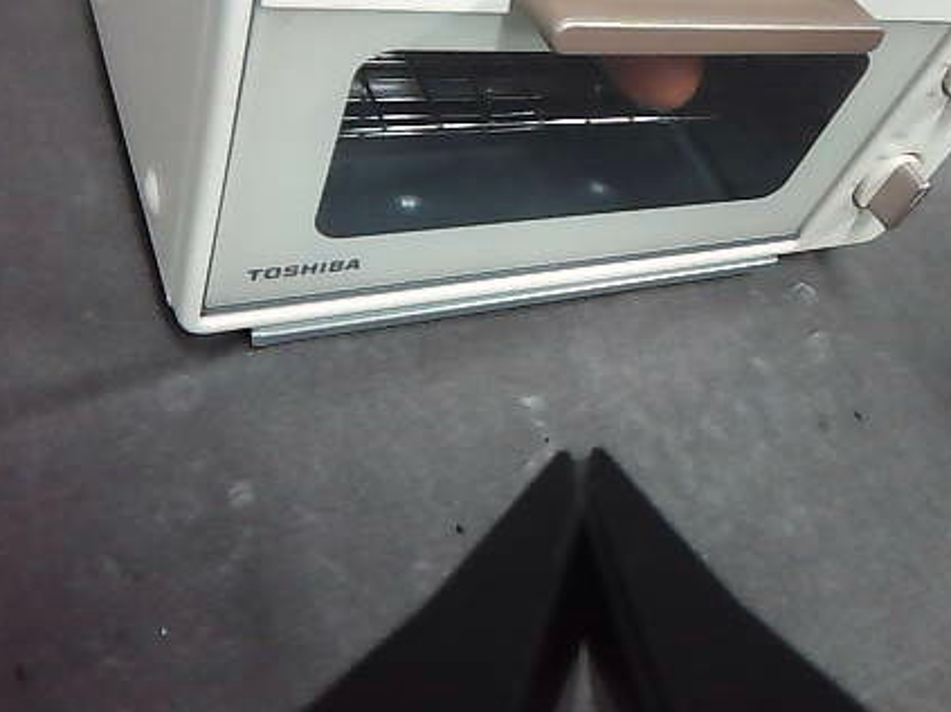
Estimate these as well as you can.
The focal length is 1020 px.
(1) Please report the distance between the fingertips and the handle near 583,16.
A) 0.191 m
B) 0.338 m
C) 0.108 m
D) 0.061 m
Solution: A
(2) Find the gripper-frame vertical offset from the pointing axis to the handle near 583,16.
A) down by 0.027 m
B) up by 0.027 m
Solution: B
